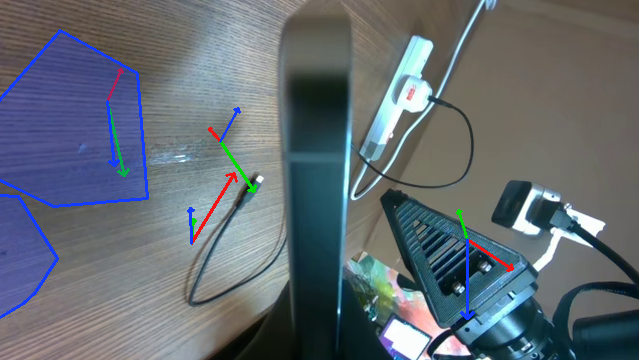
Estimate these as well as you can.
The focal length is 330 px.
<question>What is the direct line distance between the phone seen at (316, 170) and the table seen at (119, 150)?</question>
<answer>Roughly 0.196 m</answer>
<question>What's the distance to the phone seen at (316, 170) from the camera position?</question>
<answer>Roughly 0.047 m</answer>
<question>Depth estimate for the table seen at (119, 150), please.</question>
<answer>Roughly 0.199 m</answer>
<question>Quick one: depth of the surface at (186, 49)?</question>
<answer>Roughly 0.203 m</answer>
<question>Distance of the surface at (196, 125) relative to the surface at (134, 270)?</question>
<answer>Roughly 0.128 m</answer>
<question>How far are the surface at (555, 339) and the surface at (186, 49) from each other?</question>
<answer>Roughly 0.329 m</answer>
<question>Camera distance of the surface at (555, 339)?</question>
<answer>Roughly 0.239 m</answer>
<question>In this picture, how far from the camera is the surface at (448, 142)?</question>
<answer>Roughly 0.863 m</answer>
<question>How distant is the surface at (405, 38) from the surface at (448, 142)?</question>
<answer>Roughly 0.457 m</answer>
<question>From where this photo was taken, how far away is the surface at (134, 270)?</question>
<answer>Roughly 0.260 m</answer>
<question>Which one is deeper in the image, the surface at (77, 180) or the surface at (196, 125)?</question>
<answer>The surface at (196, 125)</answer>
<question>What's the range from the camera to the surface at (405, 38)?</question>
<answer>Roughly 0.475 m</answer>
